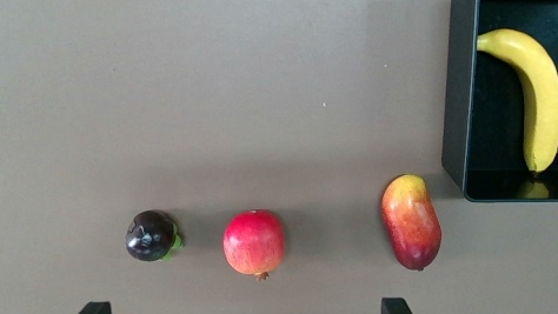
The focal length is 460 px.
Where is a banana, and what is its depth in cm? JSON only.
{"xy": [511, 45], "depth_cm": 51.7}
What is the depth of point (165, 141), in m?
0.58
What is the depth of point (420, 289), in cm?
61.6
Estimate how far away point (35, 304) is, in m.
0.63
